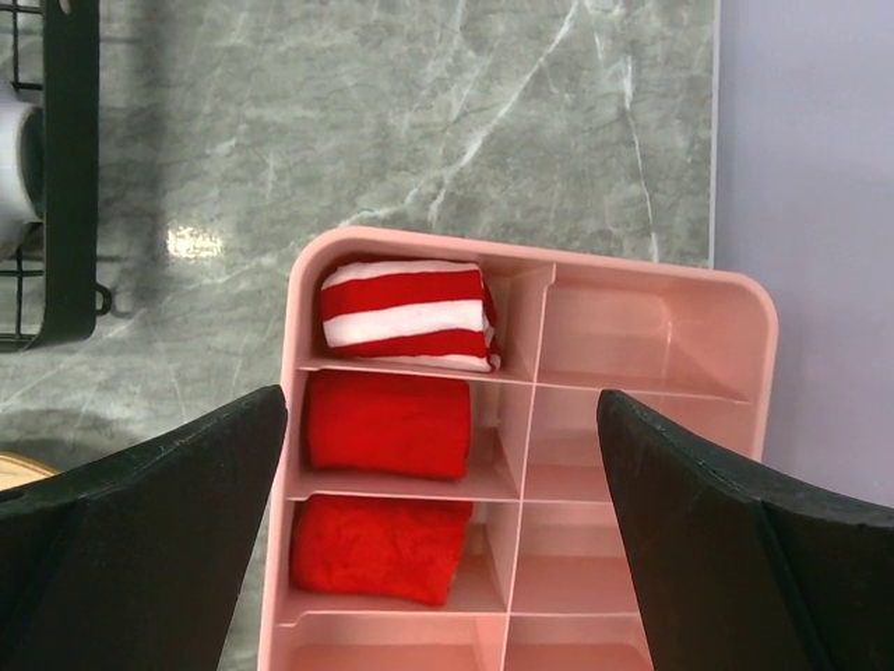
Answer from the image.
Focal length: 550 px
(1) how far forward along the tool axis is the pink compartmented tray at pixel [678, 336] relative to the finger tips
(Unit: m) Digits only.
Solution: 0.14
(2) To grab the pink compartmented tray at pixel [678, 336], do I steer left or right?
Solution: right
